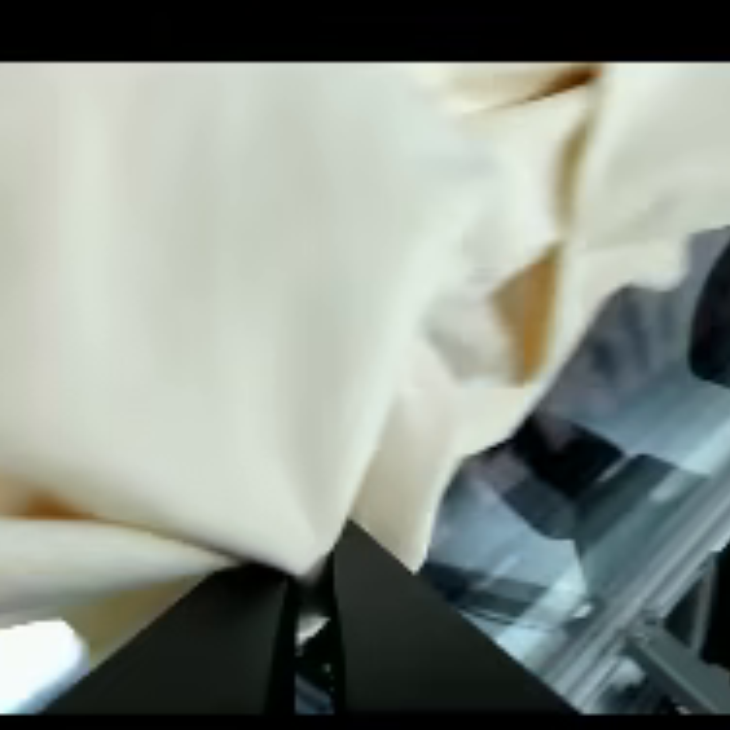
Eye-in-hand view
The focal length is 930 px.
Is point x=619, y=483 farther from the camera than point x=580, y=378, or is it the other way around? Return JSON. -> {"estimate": "point x=619, y=483"}
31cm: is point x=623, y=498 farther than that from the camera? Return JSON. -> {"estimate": true}
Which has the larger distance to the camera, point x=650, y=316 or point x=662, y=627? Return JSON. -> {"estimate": "point x=662, y=627"}
